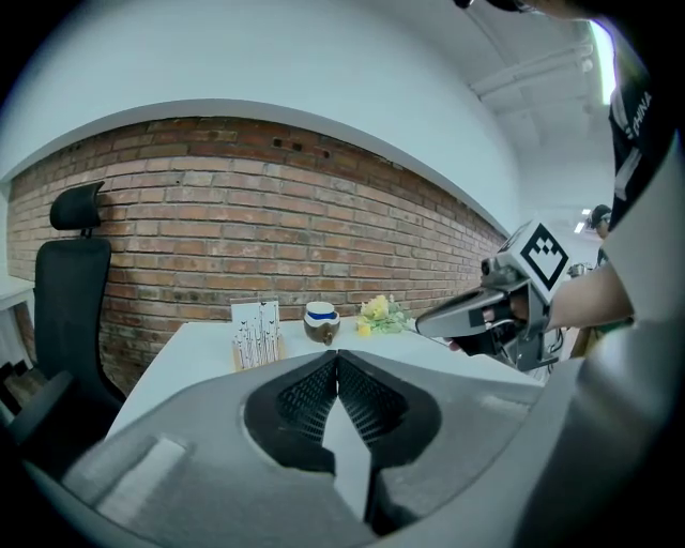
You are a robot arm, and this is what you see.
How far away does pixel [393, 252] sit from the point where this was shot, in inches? Approx. 30.2 in
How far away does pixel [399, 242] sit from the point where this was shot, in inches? Approx. 30.5 in
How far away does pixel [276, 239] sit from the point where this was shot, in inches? Approx. 21.6 in
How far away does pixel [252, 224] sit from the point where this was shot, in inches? Approx. 20.0 in
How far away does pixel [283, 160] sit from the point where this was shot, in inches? Approx. 19.9 in
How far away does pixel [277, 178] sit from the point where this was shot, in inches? Approx. 20.2 in
